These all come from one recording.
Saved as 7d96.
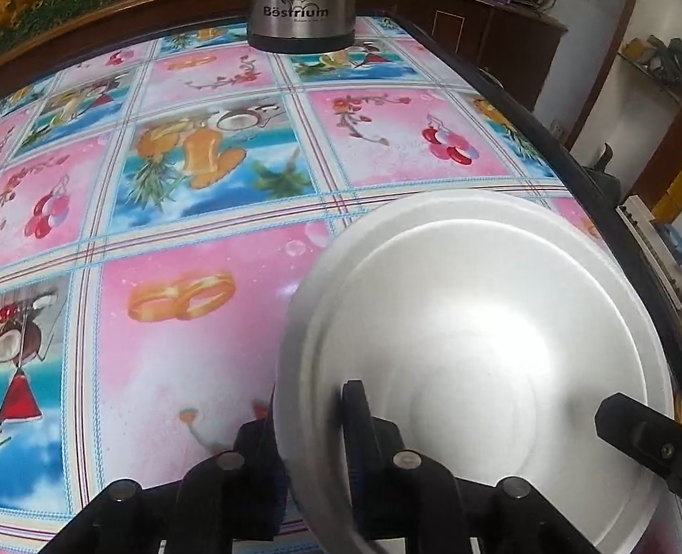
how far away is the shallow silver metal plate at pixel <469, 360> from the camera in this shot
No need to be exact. Roughly 6 in.
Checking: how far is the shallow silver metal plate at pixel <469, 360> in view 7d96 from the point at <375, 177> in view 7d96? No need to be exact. I'd say 5 in.
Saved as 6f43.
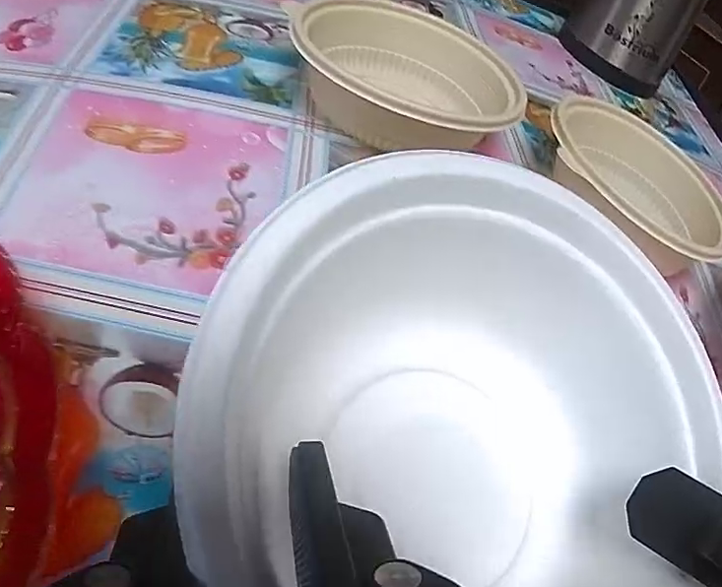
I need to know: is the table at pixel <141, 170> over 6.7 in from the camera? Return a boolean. true
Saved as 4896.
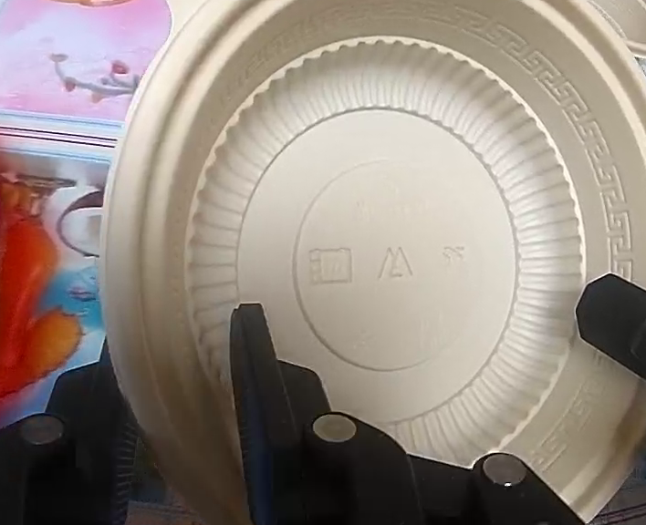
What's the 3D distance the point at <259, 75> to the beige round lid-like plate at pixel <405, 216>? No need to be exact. Around 2 in.
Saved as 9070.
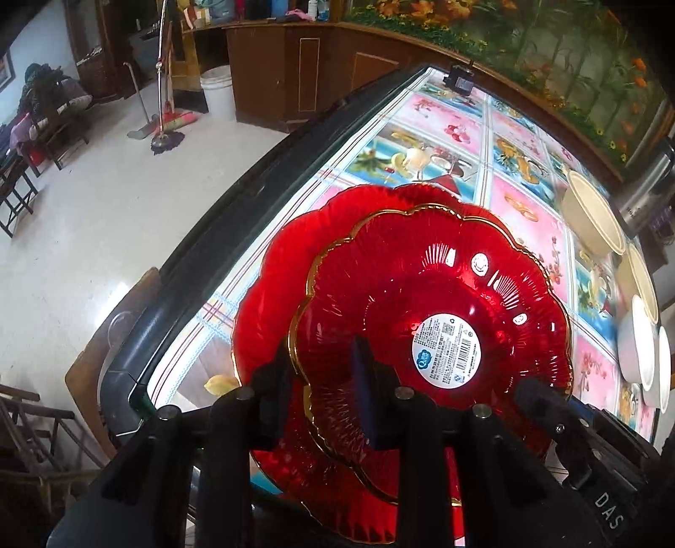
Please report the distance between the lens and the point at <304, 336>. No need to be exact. Approximately 4 in.
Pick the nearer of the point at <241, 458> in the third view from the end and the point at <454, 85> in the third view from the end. Closer: the point at <241, 458> in the third view from the end
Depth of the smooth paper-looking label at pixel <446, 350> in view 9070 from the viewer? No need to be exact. It's 5 in away.
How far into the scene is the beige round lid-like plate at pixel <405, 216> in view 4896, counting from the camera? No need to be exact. I'd estimate 6 in.
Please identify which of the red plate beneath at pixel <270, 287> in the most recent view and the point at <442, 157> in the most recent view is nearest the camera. The nearer one is the red plate beneath at pixel <270, 287> in the most recent view.
